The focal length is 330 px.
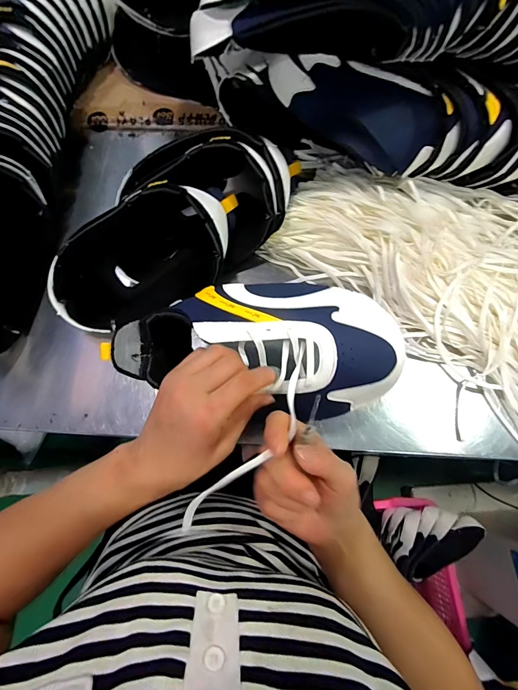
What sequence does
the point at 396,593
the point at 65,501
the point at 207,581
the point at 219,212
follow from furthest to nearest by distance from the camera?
the point at 219,212, the point at 396,593, the point at 65,501, the point at 207,581

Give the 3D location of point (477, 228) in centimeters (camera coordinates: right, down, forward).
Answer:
(29.9, -15.9, 45.8)

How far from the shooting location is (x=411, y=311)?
16.44 inches

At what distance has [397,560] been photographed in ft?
2.880

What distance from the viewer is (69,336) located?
449 mm

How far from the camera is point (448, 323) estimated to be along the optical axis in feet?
1.344

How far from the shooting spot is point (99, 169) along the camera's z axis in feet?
1.789

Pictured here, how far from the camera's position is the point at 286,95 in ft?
1.388

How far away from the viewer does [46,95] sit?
46.5cm

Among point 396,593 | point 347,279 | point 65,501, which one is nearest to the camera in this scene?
point 65,501

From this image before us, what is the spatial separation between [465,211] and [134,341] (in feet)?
1.552

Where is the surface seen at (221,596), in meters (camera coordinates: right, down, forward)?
(-0.025, 0.168, 0.223)

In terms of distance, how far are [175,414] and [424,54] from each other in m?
0.440

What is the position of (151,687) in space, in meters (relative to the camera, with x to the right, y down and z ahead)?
(-0.057, 0.181, 0.177)

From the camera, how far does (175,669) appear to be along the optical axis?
186 millimetres

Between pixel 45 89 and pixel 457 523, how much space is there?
46.25 inches

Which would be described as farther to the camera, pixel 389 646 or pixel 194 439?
pixel 389 646

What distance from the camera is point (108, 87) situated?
57.7cm

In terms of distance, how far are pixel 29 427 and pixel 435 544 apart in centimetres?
91.2

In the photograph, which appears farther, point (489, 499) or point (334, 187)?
point (489, 499)

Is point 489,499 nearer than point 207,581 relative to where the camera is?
No

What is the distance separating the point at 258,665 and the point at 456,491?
111.0 centimetres

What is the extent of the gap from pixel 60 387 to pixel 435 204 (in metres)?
0.566
